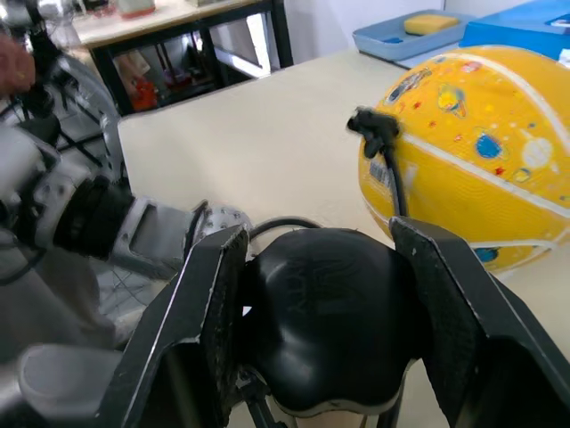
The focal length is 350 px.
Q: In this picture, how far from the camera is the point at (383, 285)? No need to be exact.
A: 8 centimeters
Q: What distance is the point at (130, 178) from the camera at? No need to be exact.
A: 53 centimeters
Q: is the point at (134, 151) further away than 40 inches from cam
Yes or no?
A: no
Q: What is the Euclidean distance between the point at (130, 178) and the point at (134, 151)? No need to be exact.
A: 10 centimeters
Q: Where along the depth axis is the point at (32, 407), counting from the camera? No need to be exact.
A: 32 centimeters
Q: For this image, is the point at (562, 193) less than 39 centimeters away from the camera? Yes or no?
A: yes
